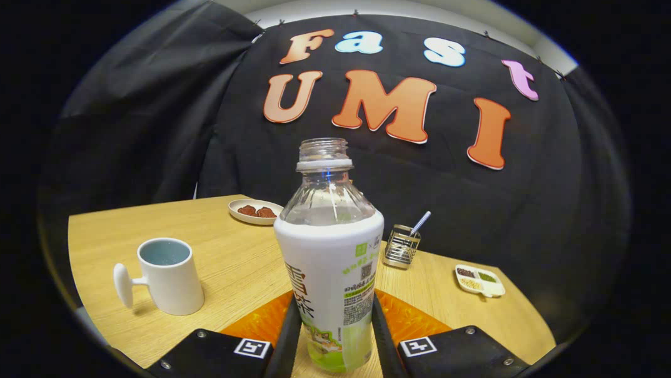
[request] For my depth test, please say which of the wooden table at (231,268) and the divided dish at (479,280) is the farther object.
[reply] The more distant is the divided dish.
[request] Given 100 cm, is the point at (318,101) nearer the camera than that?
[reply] Yes
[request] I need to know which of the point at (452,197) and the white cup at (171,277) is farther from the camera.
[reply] The point at (452,197) is further.
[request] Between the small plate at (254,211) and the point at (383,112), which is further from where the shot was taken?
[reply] Probably the point at (383,112).
